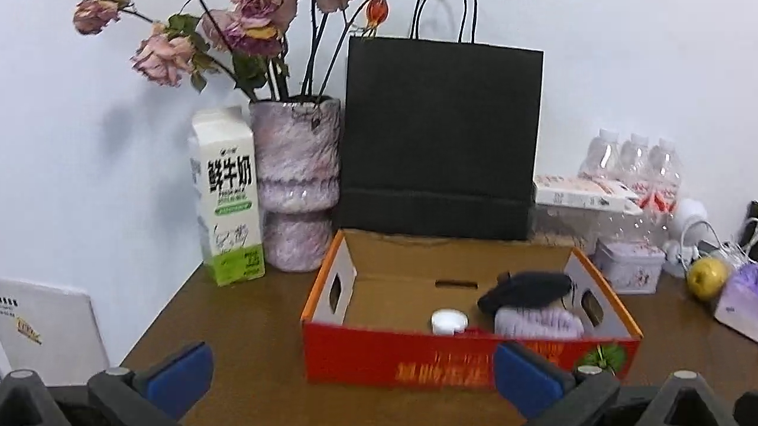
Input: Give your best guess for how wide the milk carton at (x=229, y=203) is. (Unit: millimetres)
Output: 79 millimetres.
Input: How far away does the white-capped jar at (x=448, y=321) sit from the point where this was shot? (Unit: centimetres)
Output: 48.7 centimetres.
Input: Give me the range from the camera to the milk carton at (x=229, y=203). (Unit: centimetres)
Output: 55.4 centimetres.
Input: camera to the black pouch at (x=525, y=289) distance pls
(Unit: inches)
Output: 16.7 inches.
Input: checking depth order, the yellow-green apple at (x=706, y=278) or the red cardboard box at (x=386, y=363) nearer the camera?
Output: The red cardboard box.
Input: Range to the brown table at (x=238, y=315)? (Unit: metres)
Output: 0.520 metres.
